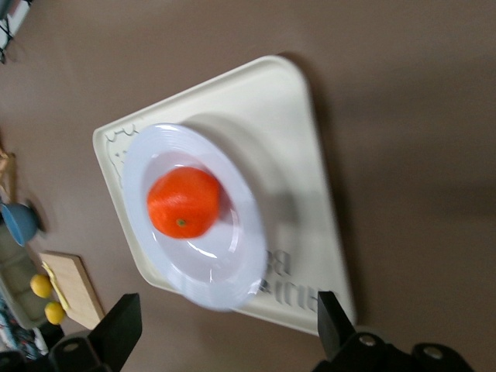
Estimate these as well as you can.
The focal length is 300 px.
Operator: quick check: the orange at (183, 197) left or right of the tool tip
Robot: left
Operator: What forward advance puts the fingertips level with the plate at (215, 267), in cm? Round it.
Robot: 20 cm
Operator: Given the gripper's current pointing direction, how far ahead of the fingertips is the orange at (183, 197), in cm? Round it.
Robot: 12 cm
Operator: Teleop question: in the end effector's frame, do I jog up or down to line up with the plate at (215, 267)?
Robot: down
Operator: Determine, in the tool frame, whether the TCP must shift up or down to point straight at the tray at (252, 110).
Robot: up
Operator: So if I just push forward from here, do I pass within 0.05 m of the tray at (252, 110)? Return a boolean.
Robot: false
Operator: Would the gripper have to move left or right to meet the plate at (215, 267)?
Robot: left
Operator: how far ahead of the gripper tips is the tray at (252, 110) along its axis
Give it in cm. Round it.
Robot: 12 cm
